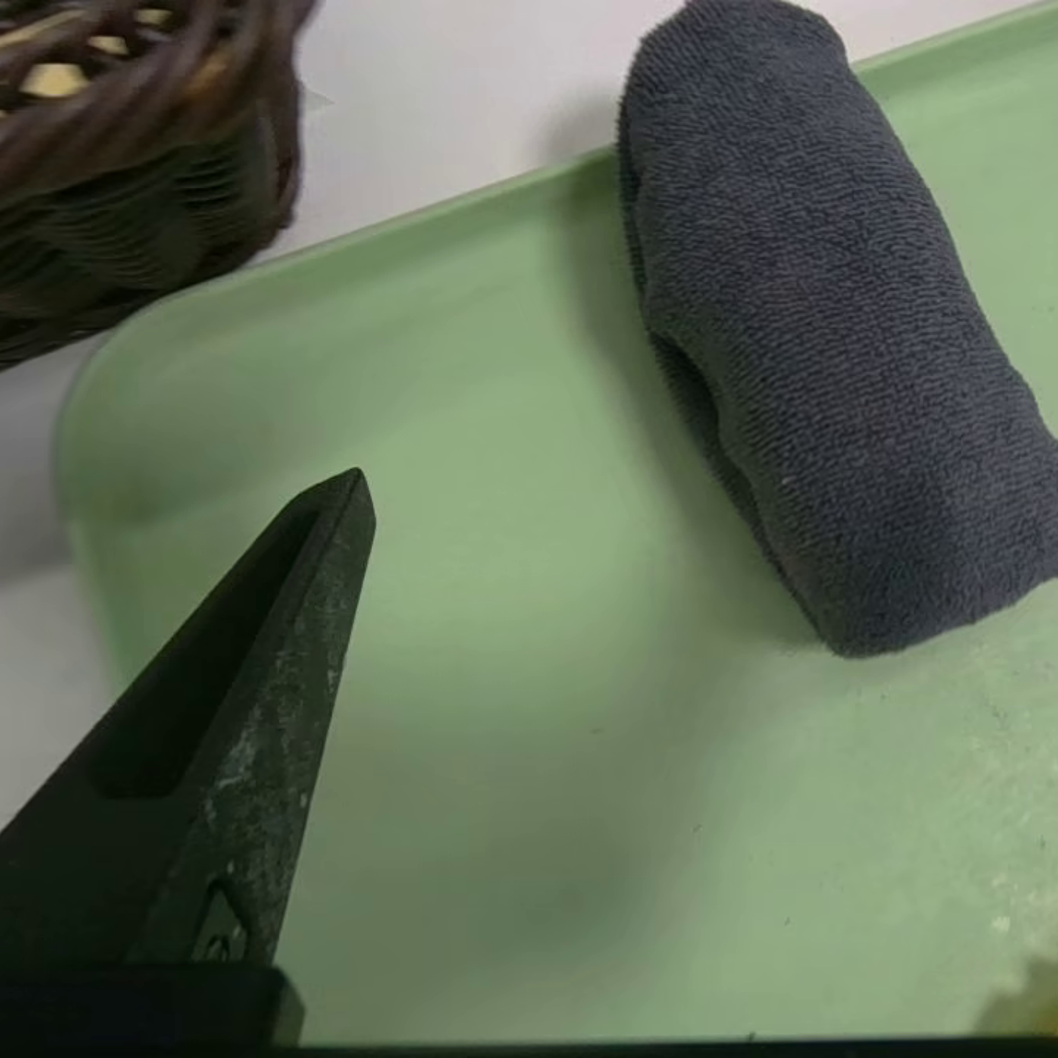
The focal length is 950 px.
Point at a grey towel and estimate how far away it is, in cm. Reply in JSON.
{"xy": [894, 468], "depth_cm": 15.9}
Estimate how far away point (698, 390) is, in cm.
20.8
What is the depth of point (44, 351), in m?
0.20
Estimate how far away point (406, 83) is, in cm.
22.9
